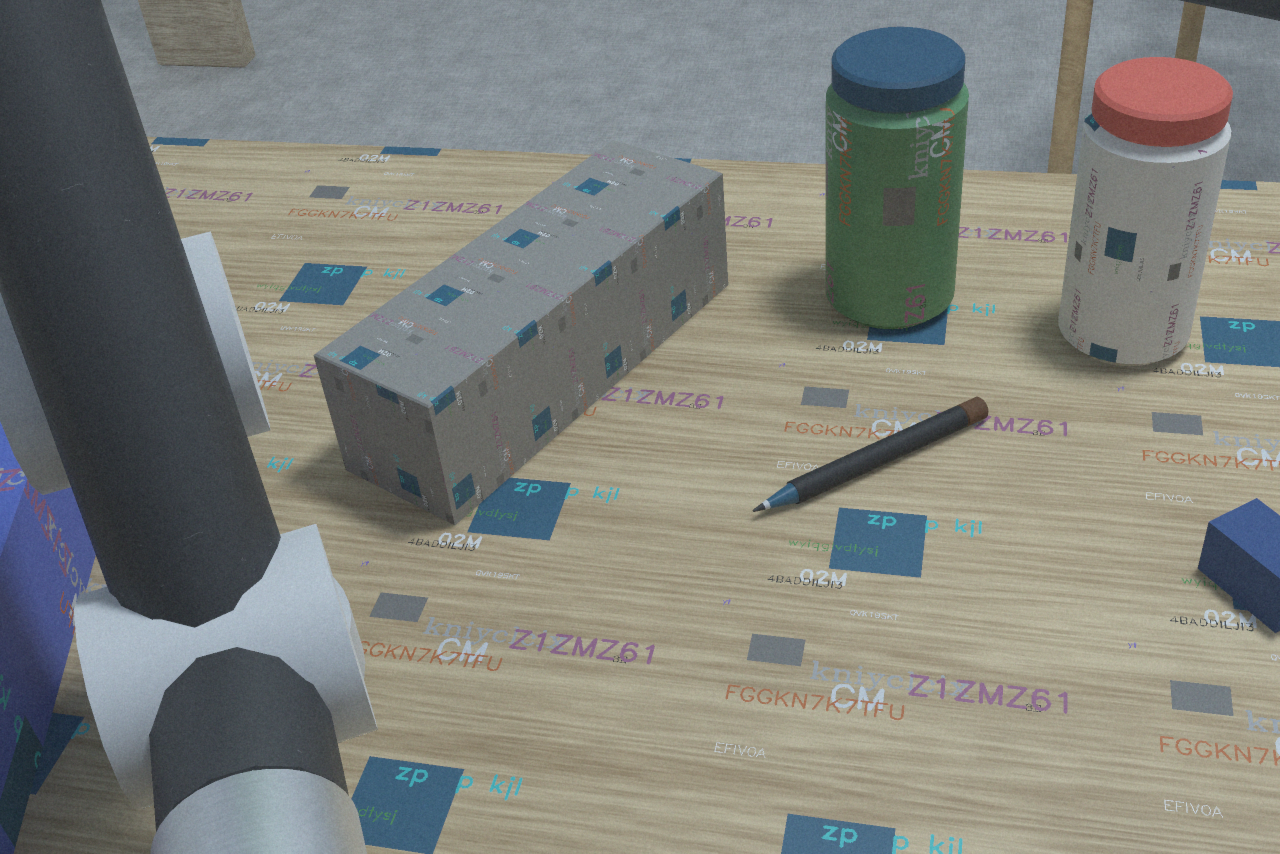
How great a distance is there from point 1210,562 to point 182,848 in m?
0.404

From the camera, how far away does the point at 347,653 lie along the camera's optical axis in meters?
0.424

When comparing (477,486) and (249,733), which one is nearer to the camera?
(249,733)

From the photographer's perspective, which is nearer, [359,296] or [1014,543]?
[1014,543]

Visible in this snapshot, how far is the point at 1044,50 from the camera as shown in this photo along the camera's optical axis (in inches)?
92.99

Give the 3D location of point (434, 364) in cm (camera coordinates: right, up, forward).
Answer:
(-8.7, 2.6, 61.5)

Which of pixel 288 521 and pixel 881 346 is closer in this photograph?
pixel 288 521

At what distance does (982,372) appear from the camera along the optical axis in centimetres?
68.9

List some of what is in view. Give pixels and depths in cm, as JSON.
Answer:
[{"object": "box", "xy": [525, 327], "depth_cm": 63.0}]

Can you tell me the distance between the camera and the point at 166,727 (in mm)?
402

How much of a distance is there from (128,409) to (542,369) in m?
0.263

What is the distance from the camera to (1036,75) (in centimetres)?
230.0

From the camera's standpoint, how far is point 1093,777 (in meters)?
0.513

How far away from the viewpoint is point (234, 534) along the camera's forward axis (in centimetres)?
42.4

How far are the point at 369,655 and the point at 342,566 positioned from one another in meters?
0.055

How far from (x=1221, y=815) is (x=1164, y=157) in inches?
10.64

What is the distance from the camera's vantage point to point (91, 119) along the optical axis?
0.399m

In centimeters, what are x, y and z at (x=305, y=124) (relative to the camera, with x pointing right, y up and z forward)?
(-54.6, 49.4, 237.2)
